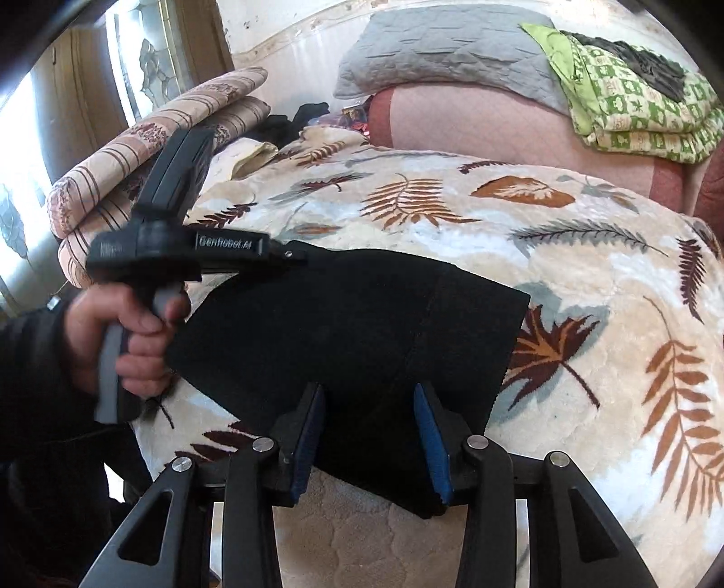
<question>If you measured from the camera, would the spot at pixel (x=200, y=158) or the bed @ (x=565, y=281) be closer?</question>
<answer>the spot at pixel (x=200, y=158)</answer>
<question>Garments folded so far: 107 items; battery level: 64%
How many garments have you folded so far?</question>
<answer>I have folded 107 items so far.</answer>
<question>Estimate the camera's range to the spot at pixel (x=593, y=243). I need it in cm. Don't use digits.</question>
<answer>twenty-one centimetres</answer>
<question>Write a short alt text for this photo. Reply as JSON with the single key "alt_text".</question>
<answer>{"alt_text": "A hand-held gripper holds a piece of black fabric above a leaf-patterned blanket, with another gripper's jaws in the foreground."}</answer>
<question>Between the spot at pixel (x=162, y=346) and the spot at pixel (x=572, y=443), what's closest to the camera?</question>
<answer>the spot at pixel (x=572, y=443)</answer>
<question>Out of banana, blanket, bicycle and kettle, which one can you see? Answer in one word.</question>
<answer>Blanket</answer>
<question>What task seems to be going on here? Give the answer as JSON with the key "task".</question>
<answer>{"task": "handling or folding a piece of black cloth on a blanket-covered surface"}</answer>
